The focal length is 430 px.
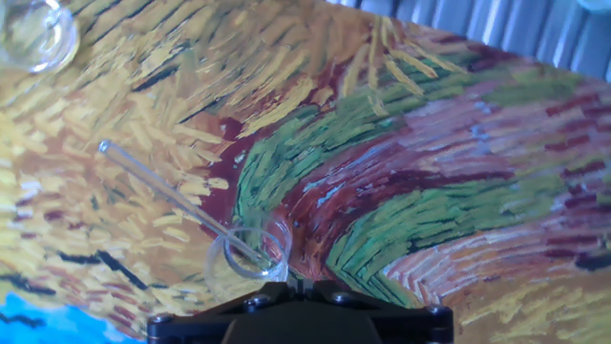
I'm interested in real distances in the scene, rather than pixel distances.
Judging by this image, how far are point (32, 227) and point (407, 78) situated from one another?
0.47 meters

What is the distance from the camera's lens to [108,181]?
49.9 cm

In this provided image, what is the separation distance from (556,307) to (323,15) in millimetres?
417

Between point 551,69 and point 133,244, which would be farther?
point 133,244

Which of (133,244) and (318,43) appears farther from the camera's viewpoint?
(133,244)

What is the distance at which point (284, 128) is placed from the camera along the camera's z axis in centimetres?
48.4

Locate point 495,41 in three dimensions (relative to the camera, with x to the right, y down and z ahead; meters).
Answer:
(0.202, -0.136, 0.466)

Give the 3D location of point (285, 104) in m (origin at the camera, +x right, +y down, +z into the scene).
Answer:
(-0.025, -0.071, 0.481)

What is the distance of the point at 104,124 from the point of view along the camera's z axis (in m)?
0.49

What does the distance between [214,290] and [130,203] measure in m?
0.14

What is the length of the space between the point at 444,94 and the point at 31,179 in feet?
1.58

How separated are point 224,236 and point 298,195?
0.10 meters

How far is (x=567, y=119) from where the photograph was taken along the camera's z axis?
46.8 cm

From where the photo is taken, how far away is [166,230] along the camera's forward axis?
19.76 inches

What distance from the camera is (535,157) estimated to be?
1.554ft

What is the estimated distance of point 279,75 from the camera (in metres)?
0.48

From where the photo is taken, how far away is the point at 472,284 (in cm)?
49.1

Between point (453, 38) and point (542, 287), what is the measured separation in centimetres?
29.4

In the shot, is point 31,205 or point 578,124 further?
point 31,205

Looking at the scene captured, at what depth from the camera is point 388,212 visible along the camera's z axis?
1.596 feet

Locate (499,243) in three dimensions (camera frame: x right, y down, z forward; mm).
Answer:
(214, 84, 485)
